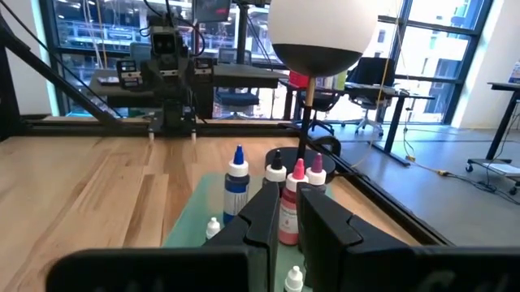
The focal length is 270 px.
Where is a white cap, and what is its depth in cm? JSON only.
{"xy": [295, 276], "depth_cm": 25.7}
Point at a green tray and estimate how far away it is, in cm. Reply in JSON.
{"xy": [203, 208], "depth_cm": 42.3}
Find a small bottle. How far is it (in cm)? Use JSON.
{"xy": [275, 169], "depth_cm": 35.1}
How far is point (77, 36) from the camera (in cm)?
299.2
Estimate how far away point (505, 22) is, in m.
3.891
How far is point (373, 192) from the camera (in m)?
0.493
